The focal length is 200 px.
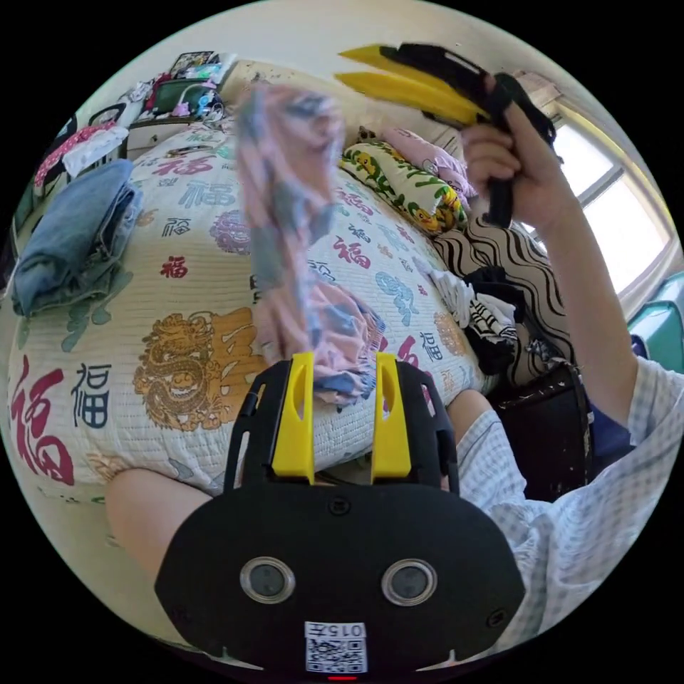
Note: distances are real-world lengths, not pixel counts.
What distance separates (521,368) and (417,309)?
27.67 inches

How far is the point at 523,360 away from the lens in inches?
29.40

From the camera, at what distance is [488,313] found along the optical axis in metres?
0.639

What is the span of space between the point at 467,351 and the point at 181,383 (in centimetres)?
80.2

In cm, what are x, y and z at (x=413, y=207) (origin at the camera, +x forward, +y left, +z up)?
(97.9, -40.0, 84.4)

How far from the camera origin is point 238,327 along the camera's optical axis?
26.7 centimetres

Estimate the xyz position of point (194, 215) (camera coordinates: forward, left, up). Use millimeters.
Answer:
(291, 321, 282)

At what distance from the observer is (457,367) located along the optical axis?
0.550 metres

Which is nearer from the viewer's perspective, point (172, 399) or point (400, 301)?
point (172, 399)

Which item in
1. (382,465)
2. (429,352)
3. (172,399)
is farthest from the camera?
(429,352)

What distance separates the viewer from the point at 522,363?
2.459 ft

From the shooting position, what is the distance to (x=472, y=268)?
0.953 metres

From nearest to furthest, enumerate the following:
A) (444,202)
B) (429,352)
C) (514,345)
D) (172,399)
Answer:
(172,399), (429,352), (514,345), (444,202)

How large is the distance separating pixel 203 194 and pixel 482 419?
2.818 feet

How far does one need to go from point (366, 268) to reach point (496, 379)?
79.9cm

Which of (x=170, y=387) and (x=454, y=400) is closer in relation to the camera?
(x=170, y=387)

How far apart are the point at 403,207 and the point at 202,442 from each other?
1.407 meters

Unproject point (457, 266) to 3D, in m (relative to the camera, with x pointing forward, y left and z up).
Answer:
(1.014, -0.650, 0.486)

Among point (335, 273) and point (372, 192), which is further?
point (372, 192)

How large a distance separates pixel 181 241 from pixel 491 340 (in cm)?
94.0

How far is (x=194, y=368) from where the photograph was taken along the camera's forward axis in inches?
8.41

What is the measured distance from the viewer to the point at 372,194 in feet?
3.256

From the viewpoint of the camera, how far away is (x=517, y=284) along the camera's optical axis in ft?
2.551
